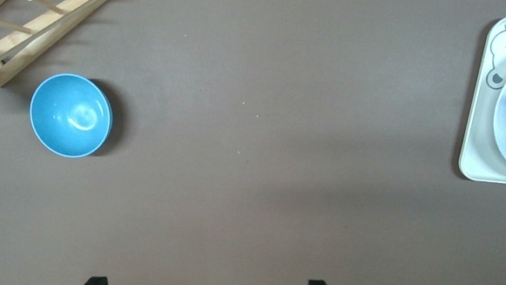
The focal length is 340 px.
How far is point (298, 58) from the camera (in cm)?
56.6
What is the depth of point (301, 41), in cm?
56.0
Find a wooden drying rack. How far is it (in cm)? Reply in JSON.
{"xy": [45, 21], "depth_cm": 52.6}
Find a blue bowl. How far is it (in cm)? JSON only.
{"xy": [70, 114], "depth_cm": 58.5}
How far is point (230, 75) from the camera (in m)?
0.576
